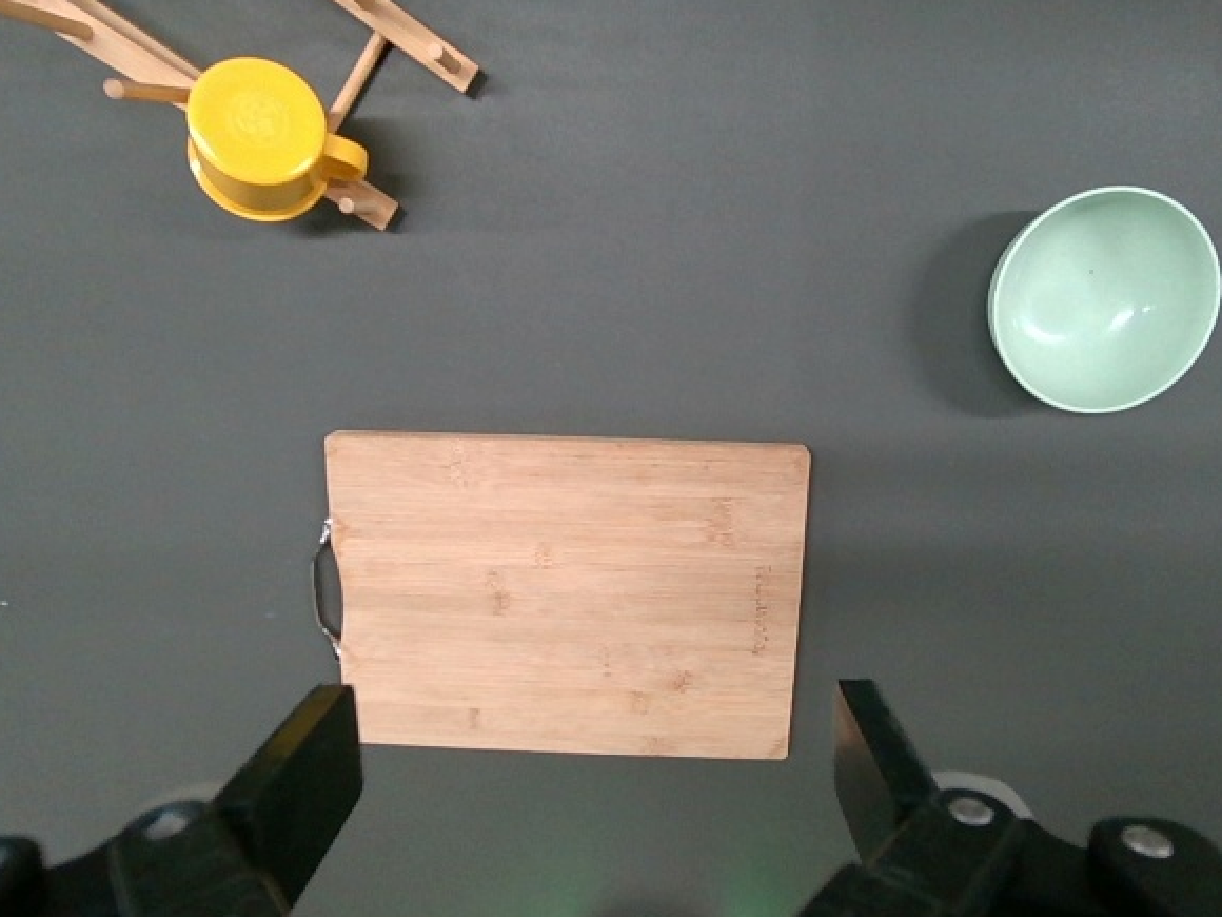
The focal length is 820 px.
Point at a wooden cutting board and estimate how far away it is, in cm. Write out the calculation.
Position in the image: (557, 595)
Edges: (342, 588), (799, 602)
Size in the image = sqrt((799 - 342)**2 + (602 - 588)**2) = 457 px
Physical size ~ 32.5 cm
Depth = focal length * physical size / size in the image = 820 * 32.5 / 457 = 58.3 cm
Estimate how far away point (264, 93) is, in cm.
42.3
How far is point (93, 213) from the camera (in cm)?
53.7
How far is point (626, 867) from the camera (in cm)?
64.1
